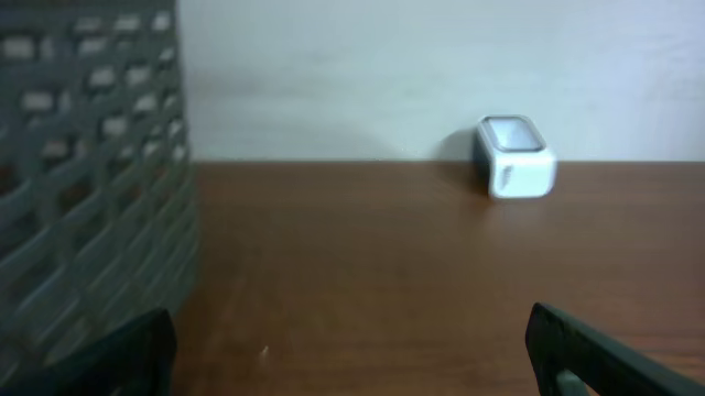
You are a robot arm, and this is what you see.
[request] Determine if the end effector, advanced 2 inches along its pointing direction, would still be short of the grey basket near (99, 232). Write 1 for yes and 0 for no.
[reply] 1
[request] From the jaws, how far left or right is the grey basket (inches)?
[reply] left 5.2 inches
